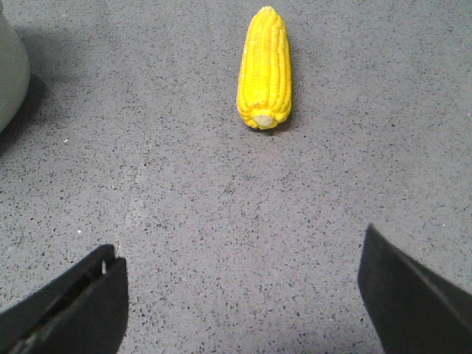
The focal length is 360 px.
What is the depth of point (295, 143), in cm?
34.0
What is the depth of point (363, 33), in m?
0.433
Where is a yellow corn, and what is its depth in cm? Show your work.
Pixel: (264, 88)
Opposite edges: (240, 67), (290, 67)
Span in the image = 290 - 240 = 50 px
True span ≈ 4.8 cm
Distance = focal length * true span / span in the image = 360 * 4.8 / 50 = 34.6 cm
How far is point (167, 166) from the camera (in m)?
0.334
